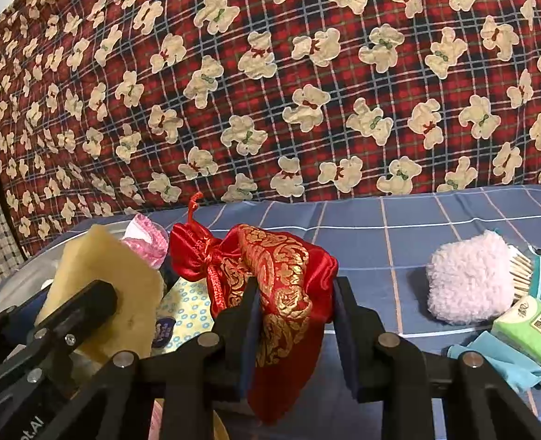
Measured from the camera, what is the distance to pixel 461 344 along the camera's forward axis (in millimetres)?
161

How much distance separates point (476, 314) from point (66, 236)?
0.757 metres

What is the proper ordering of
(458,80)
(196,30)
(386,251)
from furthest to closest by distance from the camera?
(196,30), (458,80), (386,251)

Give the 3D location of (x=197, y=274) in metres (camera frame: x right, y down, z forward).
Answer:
(-0.041, 0.030, 0.153)

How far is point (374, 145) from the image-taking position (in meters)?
0.408

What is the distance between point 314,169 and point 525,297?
35.8cm

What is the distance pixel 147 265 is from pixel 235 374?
0.105 m

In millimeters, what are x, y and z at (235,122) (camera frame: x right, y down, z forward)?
(-57, -152, 429)

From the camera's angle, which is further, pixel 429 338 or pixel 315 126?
pixel 315 126

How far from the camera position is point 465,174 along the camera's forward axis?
38.2 cm

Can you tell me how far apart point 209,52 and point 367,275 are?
1.249ft

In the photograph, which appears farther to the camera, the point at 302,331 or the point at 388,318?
the point at 388,318

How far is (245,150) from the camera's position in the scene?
1.478 feet

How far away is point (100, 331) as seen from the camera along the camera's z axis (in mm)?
112

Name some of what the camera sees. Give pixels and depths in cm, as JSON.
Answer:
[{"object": "counter", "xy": [477, 226], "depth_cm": 28.9}, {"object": "red pouch", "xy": [278, 277], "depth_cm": 10.8}]

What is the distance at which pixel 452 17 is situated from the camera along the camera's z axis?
27.8cm

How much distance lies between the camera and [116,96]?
44.3 cm

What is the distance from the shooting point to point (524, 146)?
1.051 ft
